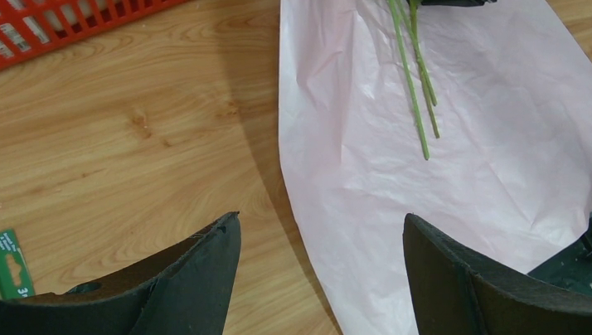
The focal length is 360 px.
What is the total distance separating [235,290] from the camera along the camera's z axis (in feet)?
1.087

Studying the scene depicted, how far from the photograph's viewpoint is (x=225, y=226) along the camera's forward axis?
12.5cm

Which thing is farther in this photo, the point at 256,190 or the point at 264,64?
the point at 264,64

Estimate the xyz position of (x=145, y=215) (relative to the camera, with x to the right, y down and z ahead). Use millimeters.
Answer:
(-138, 44, 339)

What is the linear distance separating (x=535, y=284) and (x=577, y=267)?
447 mm

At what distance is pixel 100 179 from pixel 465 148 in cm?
40.2

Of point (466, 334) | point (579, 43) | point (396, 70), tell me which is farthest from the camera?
point (579, 43)

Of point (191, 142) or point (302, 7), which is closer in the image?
point (302, 7)

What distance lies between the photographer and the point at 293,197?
342 mm

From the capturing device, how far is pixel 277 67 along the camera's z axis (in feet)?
1.371

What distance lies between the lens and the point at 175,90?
384 mm

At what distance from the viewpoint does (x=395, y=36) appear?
1.499ft

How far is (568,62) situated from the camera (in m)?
0.510

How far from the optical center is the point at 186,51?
0.401 meters

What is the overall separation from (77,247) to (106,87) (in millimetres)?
157

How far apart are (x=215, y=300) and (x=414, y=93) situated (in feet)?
1.281

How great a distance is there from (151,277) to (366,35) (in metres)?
0.407

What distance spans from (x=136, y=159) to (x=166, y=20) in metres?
0.164

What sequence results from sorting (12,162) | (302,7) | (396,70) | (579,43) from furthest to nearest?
(579,43), (396,70), (12,162), (302,7)

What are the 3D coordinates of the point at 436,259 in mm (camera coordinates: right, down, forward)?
(41, 27, 101)

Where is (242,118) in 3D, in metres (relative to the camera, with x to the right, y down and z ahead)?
(-0.056, -0.051, 0.389)

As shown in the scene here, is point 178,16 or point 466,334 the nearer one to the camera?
point 466,334

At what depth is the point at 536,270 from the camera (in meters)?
0.395
